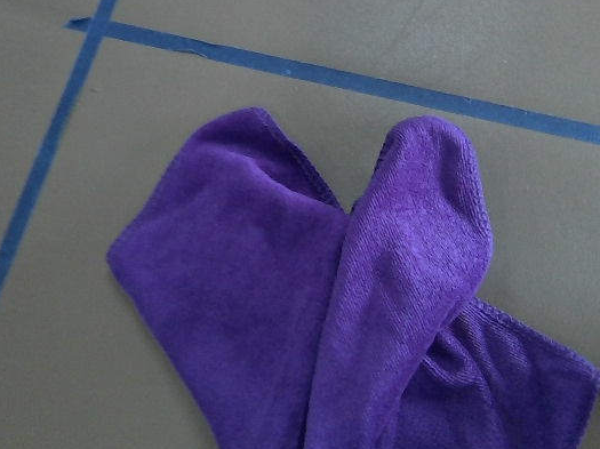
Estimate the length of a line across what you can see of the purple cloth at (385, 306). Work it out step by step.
Physical size ≈ 16.1 cm
Edges: (220, 446), (487, 220)
Size in the image = √((487 - 220)² + (446 - 220)²) = 350 px
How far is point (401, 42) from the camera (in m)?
0.291
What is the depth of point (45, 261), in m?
0.272
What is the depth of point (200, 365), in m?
0.243
